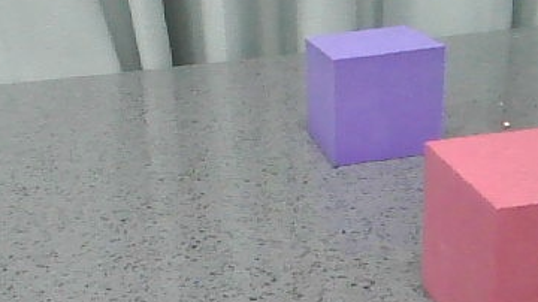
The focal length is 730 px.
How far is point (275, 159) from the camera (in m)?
0.42
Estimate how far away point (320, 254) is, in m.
0.31
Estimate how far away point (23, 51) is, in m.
0.62
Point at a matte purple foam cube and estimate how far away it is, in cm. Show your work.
Location: (377, 79)
Edge pixels: (307, 102), (443, 88)
Span in pixels = √((443 − 307)² + (102 − 88)²) = 137 px
Physical span ≈ 7.9 cm
Depth = focal length × physical span ÷ span in pixels = 730 × 7.9 ÷ 137 = 42.1 cm
